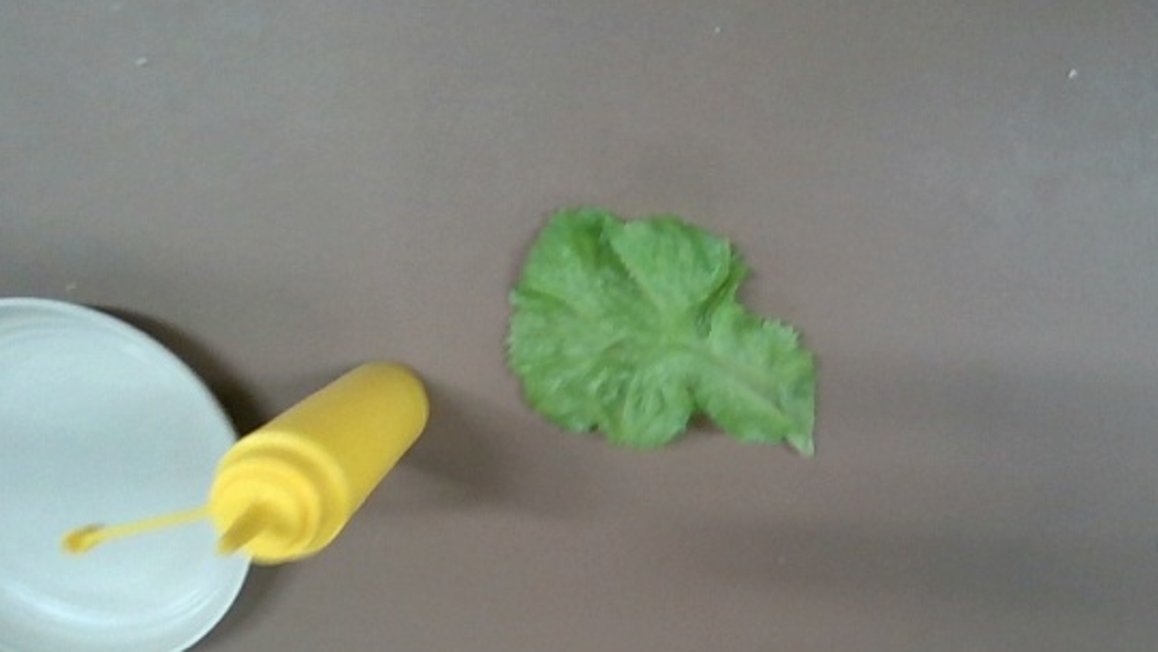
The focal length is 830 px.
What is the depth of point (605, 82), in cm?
38.3
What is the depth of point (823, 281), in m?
0.41
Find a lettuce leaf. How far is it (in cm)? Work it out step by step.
Position in the image: (656, 338)
Edges: (508, 322), (800, 337)
Size in the image = sqrt((800 - 508)**2 + (337 - 322)**2) = 292 px
True size ~ 14.4 cm
Depth = focal length * true size / size in the image = 830 * 14.4 / 292 = 40.9 cm
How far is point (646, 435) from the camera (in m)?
0.41
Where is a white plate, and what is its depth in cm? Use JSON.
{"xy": [39, 563], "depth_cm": 44.1}
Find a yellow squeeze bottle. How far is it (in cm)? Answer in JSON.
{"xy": [315, 460], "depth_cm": 28.7}
